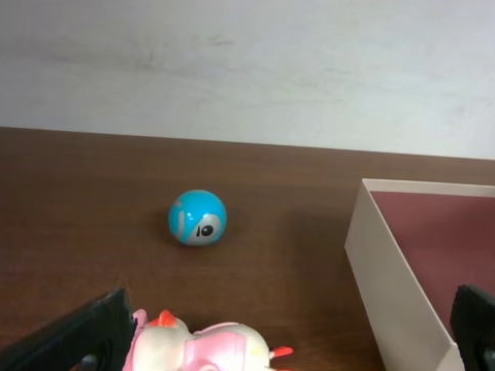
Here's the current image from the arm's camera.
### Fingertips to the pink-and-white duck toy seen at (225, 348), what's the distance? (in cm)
The pink-and-white duck toy seen at (225, 348) is 14 cm away.

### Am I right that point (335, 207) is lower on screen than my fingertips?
No.

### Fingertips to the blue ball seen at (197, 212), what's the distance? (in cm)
The blue ball seen at (197, 212) is 26 cm away.

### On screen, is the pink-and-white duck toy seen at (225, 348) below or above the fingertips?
In the photo, the pink-and-white duck toy seen at (225, 348) is below the fingertips.

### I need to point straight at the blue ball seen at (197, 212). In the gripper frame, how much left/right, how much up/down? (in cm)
Aligning the claw with the blue ball seen at (197, 212) in the gripper's own frame takes 10 cm to the left and 10 cm down.

